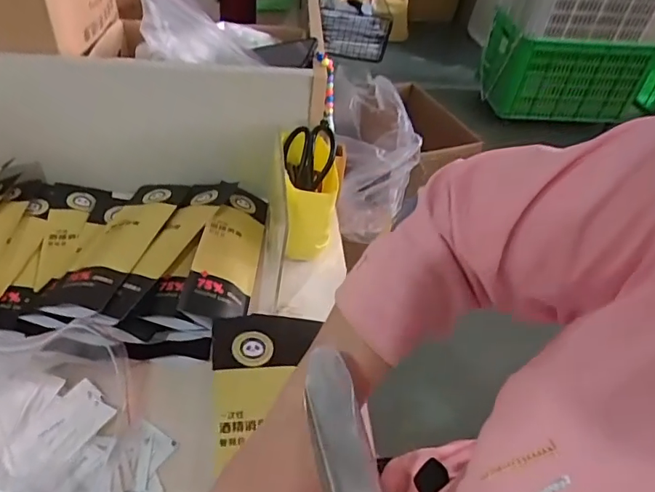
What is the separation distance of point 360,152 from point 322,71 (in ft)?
1.875

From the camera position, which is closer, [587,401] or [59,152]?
[587,401]

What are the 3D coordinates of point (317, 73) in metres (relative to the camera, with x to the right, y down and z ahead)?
(-0.014, -0.224, 0.648)

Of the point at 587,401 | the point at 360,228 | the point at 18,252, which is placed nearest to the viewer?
the point at 587,401

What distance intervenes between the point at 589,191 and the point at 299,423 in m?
0.248

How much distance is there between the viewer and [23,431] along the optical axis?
1.473 ft

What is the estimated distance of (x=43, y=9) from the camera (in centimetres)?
55.2

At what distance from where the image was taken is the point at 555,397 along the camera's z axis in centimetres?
25.8

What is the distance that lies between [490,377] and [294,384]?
31.46 inches

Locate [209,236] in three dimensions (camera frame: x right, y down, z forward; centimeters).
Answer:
(-14.9, -1.2, 61.4)

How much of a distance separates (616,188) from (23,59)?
64.6 centimetres

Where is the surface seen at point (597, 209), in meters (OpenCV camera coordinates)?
(0.151, -0.020, 0.292)

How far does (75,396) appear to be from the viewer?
0.482 metres

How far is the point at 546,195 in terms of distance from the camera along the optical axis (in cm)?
32.1

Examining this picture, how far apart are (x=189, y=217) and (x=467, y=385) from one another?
73.3 cm

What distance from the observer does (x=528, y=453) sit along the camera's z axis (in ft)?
0.811

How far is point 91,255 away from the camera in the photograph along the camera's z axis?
0.600 meters

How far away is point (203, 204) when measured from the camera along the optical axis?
2.190 feet

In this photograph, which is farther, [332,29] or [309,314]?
[332,29]

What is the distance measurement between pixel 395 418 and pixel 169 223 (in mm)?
691

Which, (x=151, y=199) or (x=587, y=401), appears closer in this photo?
(x=587, y=401)

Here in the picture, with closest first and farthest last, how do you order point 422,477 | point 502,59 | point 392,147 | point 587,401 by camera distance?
point 587,401, point 422,477, point 392,147, point 502,59

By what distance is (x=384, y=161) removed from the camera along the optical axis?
122.8 cm
